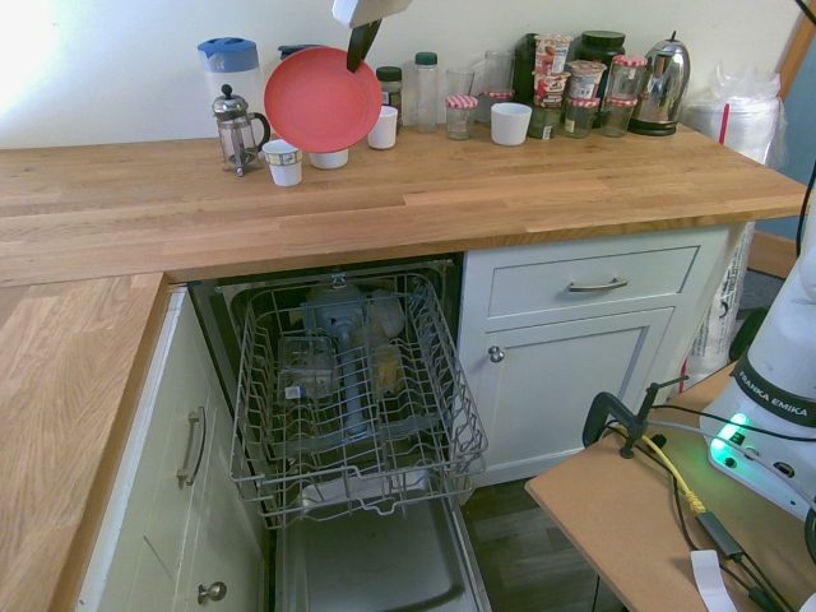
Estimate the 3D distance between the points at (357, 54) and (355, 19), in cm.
11.0
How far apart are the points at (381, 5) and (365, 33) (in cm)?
5.0
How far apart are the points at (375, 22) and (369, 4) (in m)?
0.073
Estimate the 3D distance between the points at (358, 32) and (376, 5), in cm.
6.2
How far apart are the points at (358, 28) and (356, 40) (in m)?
0.020
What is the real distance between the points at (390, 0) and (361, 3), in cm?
9.6
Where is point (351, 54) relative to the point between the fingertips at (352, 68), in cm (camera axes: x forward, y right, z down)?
-2.6, 0.1, -1.1
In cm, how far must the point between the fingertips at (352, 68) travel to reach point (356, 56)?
3.0
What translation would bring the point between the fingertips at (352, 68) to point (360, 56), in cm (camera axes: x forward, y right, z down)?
-2.9, 1.6, -0.6
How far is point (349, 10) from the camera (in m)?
0.716
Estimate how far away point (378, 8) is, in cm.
77.0
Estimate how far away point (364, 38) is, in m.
0.816
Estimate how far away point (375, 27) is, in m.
0.822
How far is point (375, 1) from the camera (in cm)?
75.0
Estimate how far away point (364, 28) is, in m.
0.803
